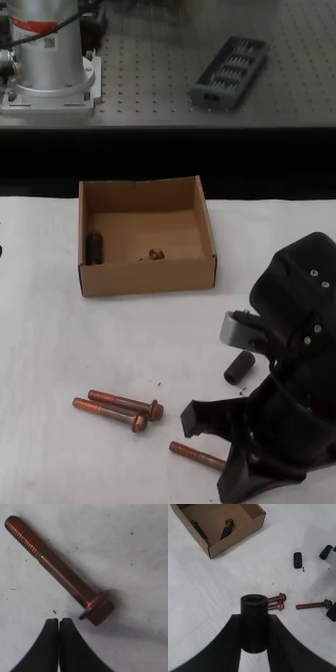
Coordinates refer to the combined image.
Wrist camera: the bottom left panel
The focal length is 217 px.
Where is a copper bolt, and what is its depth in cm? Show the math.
Location: (59, 571)
Edge pixels: (25, 522), (105, 619)
Size in pixels = sqrt((105 - 25)^2 + (619 - 522)^2) = 126 px
Real size: about 6.7 cm
Depth = focal length * real size / size in pixels = 217 * 6.7 / 126 = 11.5 cm
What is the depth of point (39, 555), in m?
0.113
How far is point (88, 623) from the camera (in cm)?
12.5
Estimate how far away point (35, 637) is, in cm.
14.9
